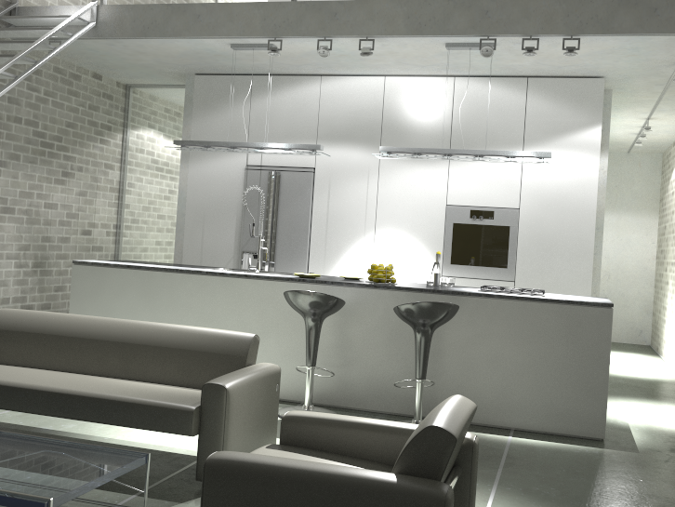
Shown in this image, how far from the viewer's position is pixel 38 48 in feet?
22.9

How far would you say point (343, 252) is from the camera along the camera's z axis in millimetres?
8375

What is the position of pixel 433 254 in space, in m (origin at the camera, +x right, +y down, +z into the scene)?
(0.95, 0.01, 8.13)

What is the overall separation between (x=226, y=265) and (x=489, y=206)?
9.21 feet

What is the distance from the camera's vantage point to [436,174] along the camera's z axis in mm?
8124

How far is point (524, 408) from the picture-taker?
6036 mm

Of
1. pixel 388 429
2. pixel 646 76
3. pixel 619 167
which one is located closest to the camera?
pixel 388 429

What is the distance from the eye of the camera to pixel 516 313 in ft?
19.9

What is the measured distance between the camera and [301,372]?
6227 mm

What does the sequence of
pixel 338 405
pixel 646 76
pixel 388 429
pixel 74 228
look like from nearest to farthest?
pixel 388 429, pixel 338 405, pixel 646 76, pixel 74 228

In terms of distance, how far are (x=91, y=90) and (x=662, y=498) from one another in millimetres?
7096

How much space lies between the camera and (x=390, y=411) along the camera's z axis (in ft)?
20.7

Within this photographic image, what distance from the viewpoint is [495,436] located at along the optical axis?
5818 millimetres

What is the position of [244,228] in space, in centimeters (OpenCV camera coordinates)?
(-98, -26, 862)

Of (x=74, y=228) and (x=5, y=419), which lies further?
(x=74, y=228)

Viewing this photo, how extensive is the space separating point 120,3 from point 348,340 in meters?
5.42

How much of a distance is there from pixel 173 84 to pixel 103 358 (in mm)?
5287

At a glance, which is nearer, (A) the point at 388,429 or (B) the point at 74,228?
(A) the point at 388,429

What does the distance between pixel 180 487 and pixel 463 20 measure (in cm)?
427

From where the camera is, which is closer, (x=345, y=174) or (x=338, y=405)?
(x=338, y=405)

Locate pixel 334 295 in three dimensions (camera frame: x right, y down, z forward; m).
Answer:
(-0.03, 0.32, 6.43)

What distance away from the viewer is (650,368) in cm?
1013

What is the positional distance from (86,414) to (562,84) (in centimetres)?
549
